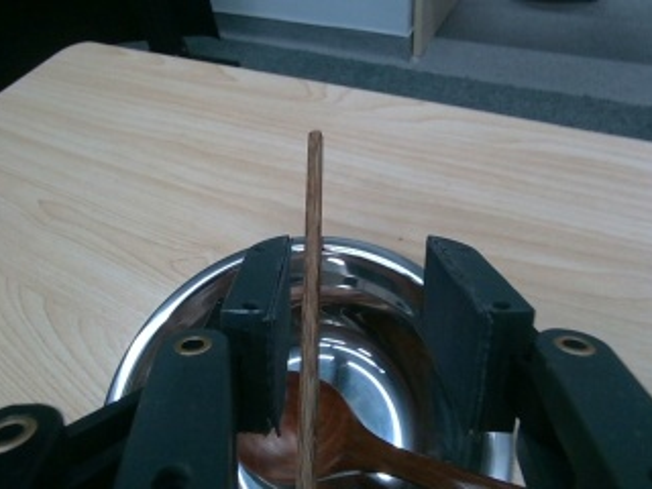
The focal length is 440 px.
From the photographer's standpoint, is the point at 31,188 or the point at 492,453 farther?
the point at 31,188

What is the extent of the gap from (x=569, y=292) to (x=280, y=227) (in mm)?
155

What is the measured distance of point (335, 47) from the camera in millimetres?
1513

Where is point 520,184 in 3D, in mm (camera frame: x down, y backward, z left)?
(-35, -258, -113)

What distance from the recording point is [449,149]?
0.931ft

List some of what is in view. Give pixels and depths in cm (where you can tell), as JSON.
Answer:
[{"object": "wooden spoon", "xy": [369, 449], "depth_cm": 14.6}, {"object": "bowl", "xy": [155, 337]}, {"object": "thin wooden stick", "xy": [312, 225]}]

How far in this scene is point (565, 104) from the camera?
3.918 feet

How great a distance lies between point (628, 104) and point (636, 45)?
0.298 m

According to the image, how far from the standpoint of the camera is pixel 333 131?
1.011ft

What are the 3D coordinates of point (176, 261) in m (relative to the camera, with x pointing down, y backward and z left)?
(0.010, -0.254, 0.086)

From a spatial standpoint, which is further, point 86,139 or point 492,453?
point 86,139

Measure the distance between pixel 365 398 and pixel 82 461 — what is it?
14.2 cm

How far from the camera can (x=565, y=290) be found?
214mm

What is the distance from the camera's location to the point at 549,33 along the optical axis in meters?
1.410

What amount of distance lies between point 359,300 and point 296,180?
0.402 feet

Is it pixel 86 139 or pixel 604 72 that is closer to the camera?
pixel 86 139

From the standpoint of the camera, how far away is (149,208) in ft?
0.928

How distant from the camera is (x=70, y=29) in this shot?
3.875 ft
